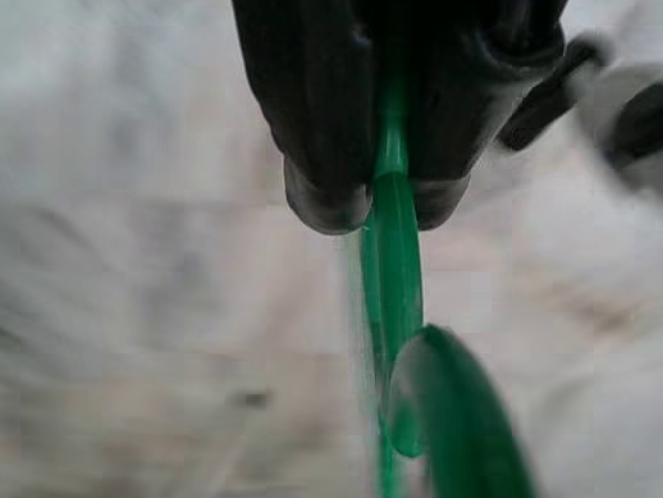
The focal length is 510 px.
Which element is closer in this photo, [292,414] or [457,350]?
[457,350]

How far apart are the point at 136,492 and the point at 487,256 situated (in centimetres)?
76.5

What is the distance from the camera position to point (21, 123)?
0.746 metres

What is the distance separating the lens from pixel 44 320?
31.12 inches

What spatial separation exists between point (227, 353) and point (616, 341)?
0.713 meters

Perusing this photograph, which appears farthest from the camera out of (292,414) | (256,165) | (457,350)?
(292,414)

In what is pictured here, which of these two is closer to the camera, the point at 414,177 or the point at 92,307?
the point at 414,177

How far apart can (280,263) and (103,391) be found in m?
0.372

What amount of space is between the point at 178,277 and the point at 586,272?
0.684m

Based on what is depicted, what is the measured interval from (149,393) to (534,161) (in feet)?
2.394

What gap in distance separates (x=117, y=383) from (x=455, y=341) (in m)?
0.878

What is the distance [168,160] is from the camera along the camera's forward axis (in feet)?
2.422

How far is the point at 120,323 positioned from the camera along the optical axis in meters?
0.799

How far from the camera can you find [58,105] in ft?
2.411

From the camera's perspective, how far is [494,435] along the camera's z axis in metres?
0.059

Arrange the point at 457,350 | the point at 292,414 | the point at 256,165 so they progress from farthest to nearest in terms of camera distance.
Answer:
1. the point at 292,414
2. the point at 256,165
3. the point at 457,350

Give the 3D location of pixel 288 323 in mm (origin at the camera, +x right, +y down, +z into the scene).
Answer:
(-70, 122, 824)

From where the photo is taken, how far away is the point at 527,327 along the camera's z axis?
0.875m

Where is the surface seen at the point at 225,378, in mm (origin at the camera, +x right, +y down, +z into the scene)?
(-178, 219, 851)

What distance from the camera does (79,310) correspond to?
0.789 metres

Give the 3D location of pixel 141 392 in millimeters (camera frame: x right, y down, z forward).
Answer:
(-318, 241, 845)

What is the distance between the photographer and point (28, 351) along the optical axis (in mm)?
804
